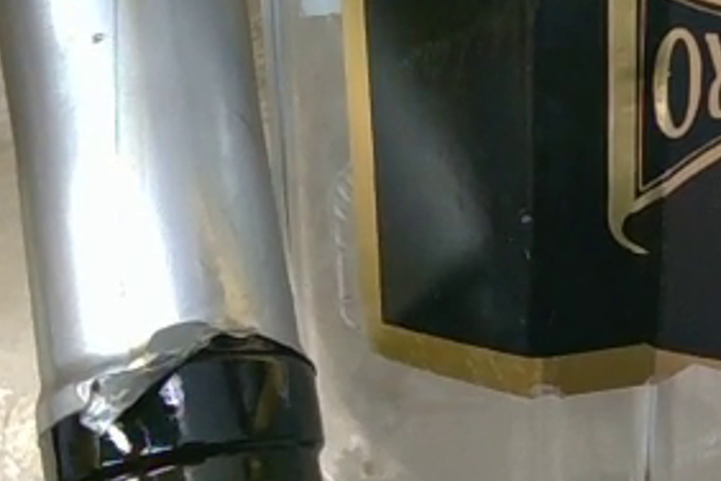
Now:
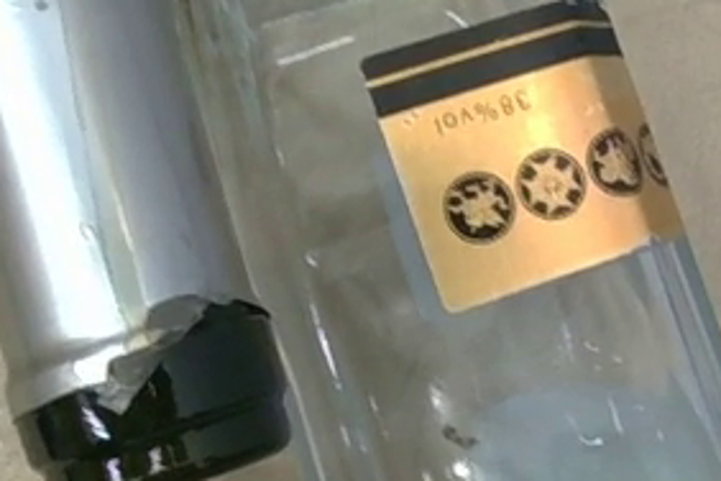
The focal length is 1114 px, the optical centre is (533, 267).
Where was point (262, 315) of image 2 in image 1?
moved
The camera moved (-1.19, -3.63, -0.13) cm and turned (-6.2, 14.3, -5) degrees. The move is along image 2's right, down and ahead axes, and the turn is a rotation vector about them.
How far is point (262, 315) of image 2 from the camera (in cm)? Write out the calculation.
Same point in image 1: it moved, so can't triangulate
Depth ≈ 12.7 cm
